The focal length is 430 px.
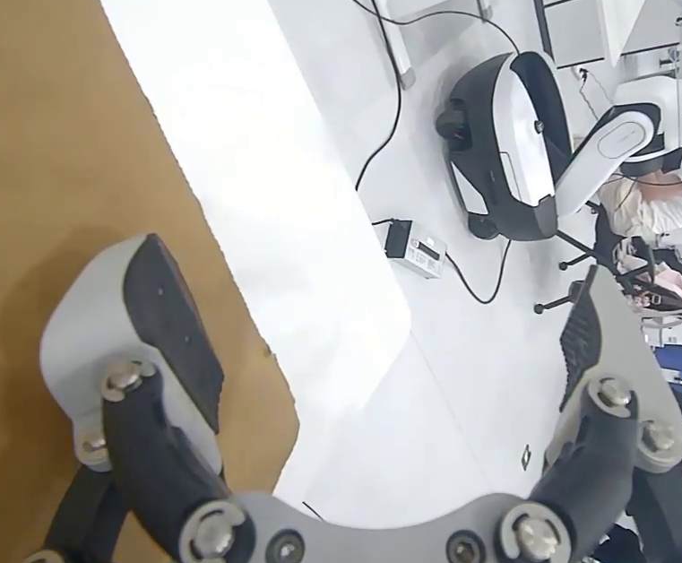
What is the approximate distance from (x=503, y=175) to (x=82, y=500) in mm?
1600

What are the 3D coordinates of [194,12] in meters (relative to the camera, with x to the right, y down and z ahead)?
(-0.090, -0.163, 0.252)

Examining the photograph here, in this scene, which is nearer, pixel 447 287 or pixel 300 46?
pixel 300 46

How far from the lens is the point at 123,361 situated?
0.081 metres

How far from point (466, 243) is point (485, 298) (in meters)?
0.348

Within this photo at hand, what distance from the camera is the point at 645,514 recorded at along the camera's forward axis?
0.241ft

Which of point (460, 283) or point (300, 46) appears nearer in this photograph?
point (300, 46)

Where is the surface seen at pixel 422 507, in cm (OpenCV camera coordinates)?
(31.7, 88.1, 169.2)

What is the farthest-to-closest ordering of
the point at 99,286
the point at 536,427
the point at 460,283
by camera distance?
the point at 536,427
the point at 460,283
the point at 99,286

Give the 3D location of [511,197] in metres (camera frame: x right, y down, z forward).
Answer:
(0.636, -0.312, 1.538)

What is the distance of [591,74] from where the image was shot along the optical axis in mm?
2737

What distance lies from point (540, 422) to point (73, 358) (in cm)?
304.9

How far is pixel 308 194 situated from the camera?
33.5 cm

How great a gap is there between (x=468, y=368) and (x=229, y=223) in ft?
5.878

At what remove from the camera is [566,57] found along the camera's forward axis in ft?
7.857

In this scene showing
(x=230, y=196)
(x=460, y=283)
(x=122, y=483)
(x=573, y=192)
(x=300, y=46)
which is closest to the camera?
(x=122, y=483)

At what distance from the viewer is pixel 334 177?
353 mm

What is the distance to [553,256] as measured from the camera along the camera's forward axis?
2677 millimetres

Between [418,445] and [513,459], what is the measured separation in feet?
3.226

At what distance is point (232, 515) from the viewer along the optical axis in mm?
63

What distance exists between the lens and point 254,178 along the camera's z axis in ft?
0.978

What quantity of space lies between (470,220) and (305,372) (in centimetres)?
156.6

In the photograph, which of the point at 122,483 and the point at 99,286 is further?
the point at 99,286
